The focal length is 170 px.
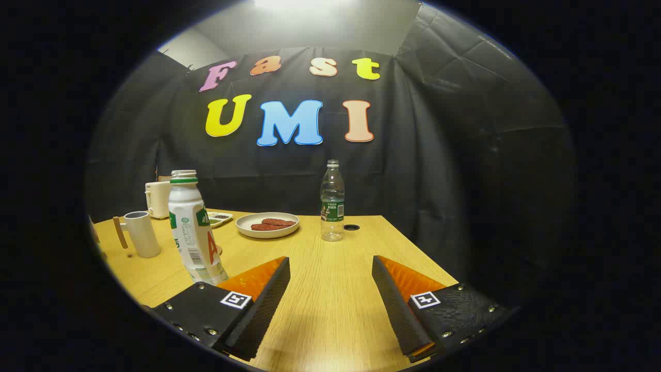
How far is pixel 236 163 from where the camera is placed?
0.859 m

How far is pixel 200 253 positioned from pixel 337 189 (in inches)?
13.41

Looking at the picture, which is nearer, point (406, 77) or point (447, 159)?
point (447, 159)

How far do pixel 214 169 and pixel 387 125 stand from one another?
1.103 m

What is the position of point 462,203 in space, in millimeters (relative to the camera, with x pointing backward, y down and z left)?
(-635, 60, -604)

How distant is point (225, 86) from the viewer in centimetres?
81.8

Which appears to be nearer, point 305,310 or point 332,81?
point 305,310

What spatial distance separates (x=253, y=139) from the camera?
0.849 metres

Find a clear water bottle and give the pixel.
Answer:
(331, 202)

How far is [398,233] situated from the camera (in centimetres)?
46.3

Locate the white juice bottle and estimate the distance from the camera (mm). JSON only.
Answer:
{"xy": [192, 227], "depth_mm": 139}

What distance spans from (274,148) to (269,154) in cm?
4.7

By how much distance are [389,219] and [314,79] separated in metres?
1.096

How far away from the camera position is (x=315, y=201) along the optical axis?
3.031 ft

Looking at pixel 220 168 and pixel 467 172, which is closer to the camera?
pixel 467 172

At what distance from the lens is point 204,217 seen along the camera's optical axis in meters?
0.161

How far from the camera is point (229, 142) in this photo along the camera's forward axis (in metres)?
0.846

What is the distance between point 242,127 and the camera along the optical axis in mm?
839

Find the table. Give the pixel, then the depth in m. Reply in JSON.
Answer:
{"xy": [319, 310], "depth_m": 0.168}

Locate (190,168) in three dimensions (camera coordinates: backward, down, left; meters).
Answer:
(-0.852, -0.196, 1.004)
